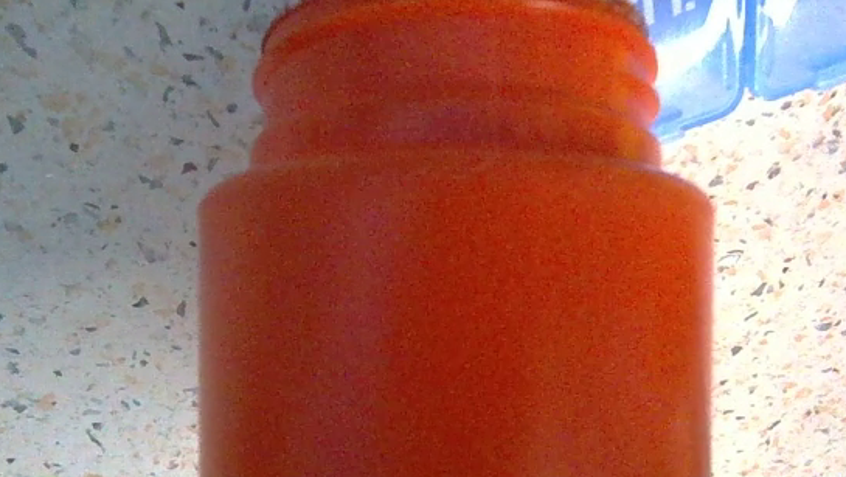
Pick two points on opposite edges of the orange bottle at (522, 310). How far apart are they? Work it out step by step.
Real span ≈ 5.1 cm
Opposite edges: (201, 310), (710, 310)
Span in the image = 710 − 201 = 509 px
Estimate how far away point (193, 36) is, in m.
0.094
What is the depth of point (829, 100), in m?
0.116
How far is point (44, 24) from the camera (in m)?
0.090
